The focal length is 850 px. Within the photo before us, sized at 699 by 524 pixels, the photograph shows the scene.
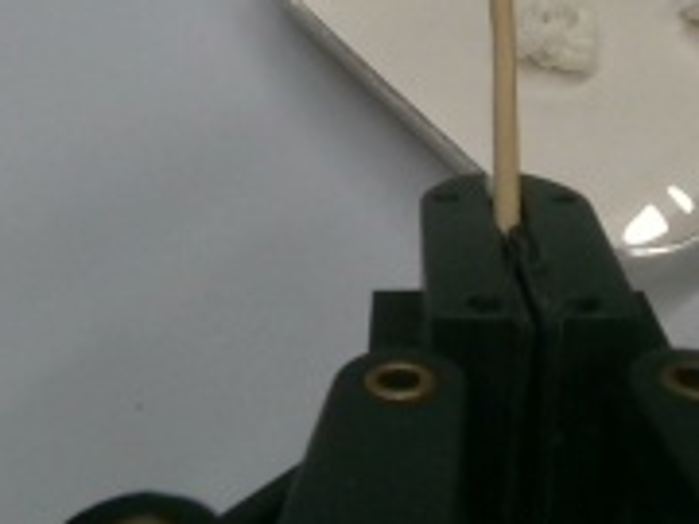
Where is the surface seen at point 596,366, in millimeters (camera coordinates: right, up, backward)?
(23, -10, -78)

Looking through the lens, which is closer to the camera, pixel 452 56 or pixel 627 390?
pixel 627 390

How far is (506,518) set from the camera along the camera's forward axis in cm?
8.2

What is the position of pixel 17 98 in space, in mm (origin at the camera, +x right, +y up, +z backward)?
(-86, 43, -224)

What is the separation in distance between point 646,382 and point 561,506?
0.056ft

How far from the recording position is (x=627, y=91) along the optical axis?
0.728 ft

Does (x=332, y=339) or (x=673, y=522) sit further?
(x=332, y=339)

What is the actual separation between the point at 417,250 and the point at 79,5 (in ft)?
0.41

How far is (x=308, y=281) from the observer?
0.20m

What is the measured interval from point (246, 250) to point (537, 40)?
0.09 meters

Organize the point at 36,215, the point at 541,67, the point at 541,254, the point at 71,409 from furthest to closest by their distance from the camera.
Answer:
the point at 541,67
the point at 36,215
the point at 71,409
the point at 541,254

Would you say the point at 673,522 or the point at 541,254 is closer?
the point at 673,522

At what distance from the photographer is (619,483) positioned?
0.249ft

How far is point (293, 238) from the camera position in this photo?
0.20 metres

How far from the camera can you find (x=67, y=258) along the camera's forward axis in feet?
0.65

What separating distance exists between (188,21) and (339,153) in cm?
6.5

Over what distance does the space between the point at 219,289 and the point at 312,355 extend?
2.7 centimetres

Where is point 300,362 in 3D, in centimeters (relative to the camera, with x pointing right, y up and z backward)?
(-1.0, -2.1, -18.4)

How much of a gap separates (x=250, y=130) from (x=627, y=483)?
0.530ft

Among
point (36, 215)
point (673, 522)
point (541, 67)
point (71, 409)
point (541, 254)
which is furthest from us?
point (541, 67)

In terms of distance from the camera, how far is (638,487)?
71mm

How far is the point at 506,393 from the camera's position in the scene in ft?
0.26

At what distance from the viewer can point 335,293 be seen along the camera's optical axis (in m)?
0.19
